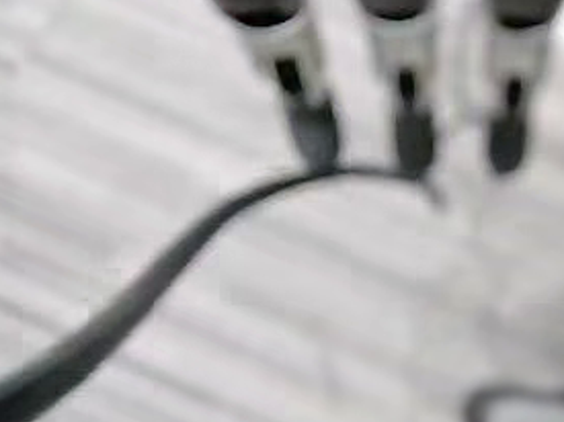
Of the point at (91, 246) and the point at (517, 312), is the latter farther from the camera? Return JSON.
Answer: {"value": false}
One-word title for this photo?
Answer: Gripper
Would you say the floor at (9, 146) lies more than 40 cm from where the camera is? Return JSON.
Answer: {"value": true}
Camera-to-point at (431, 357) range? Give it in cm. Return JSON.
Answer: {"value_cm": 53.2}
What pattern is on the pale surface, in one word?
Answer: Streaks
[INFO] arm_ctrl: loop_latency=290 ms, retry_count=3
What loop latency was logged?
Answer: 290 ms
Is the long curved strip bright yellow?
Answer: No, it's dark grey.
